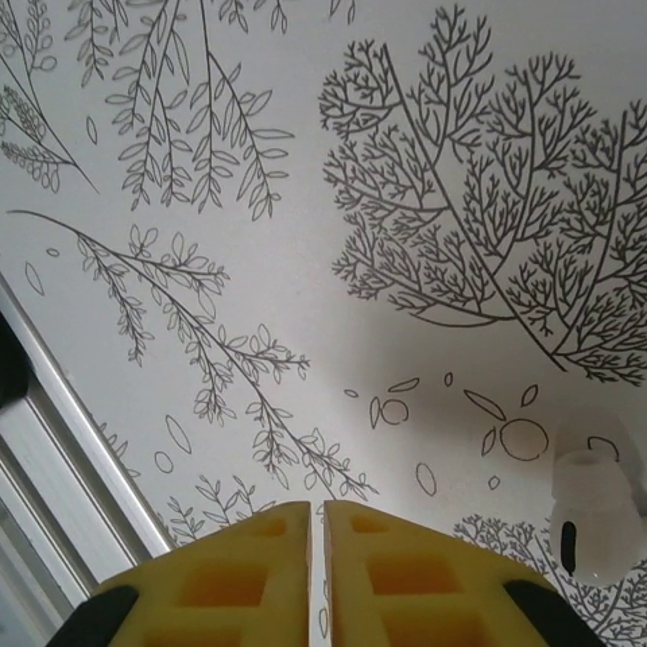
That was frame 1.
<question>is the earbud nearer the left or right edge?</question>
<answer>right</answer>
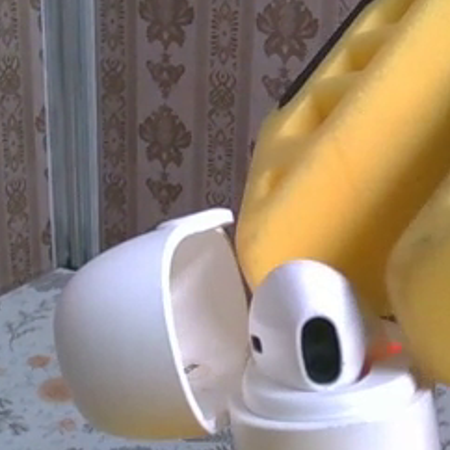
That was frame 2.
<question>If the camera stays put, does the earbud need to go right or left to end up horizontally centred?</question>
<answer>left</answer>
